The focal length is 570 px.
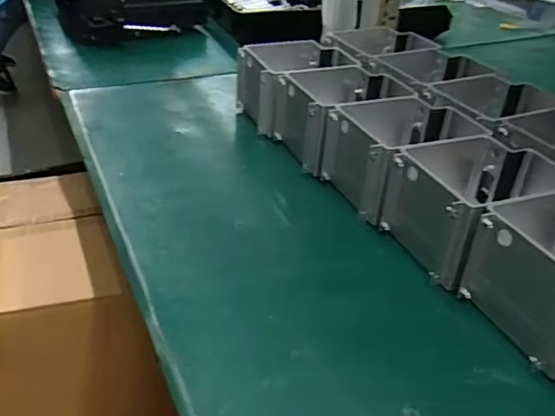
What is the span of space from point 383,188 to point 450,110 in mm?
162

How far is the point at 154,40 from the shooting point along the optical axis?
4.125ft

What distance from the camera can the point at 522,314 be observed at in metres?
0.54

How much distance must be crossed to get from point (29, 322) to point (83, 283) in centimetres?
8.2

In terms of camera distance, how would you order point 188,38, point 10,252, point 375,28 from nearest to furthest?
point 10,252
point 375,28
point 188,38

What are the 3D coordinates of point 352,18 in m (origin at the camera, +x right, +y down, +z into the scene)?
(0.148, -0.376, 1.152)

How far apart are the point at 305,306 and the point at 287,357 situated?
0.07 meters

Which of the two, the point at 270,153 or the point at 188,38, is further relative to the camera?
the point at 188,38

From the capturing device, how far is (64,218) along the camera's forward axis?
0.87 metres

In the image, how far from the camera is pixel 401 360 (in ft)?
1.75

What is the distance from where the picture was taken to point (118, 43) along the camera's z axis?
1215mm

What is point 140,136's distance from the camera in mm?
911

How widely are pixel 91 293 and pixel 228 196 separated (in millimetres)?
230

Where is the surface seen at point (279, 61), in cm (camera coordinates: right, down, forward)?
(0.2, -23.3, 91.5)

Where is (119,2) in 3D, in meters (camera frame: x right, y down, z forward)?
(-0.330, -0.430, 1.186)

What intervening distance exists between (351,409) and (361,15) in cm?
84.6

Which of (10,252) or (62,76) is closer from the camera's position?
(10,252)

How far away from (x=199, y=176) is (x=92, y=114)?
0.22 meters

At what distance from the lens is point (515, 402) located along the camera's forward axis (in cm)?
49.4

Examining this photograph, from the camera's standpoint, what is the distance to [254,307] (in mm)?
568

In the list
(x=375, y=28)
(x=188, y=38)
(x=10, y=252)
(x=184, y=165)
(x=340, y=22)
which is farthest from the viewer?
(x=188, y=38)

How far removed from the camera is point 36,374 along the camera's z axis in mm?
758
